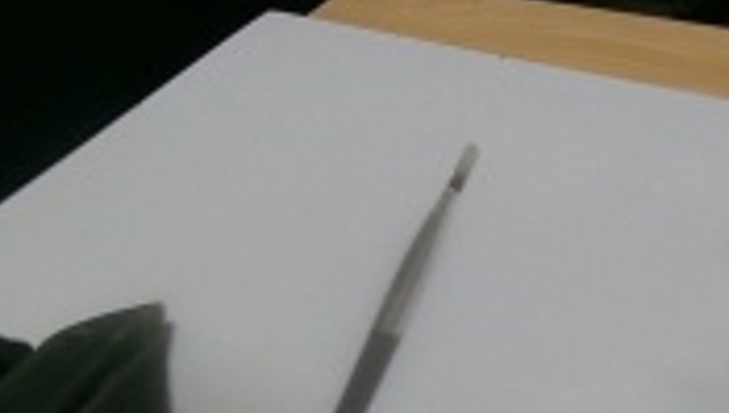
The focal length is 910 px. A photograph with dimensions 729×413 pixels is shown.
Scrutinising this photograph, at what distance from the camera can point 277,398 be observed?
370 mm

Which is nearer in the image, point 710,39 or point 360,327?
point 360,327

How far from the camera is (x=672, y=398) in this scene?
322mm

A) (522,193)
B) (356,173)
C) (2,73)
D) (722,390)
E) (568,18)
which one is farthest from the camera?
(2,73)

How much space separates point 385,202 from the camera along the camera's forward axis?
1.501ft

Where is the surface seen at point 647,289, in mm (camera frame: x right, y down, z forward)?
(117, 34, 367)

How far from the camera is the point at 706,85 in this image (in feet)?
1.662

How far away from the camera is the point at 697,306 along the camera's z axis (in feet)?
1.160

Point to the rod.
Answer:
(372, 365)

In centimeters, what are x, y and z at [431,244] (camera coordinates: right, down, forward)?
(3.1, 1.8, 42.1)

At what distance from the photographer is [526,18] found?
0.613 meters

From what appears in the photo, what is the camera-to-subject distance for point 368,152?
0.494 m

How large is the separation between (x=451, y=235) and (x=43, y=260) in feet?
0.721

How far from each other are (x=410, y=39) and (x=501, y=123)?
0.394 feet

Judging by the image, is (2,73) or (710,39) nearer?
(710,39)

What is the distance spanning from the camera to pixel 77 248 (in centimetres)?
48.9

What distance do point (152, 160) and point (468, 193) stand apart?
0.200m

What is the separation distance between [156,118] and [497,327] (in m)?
0.296
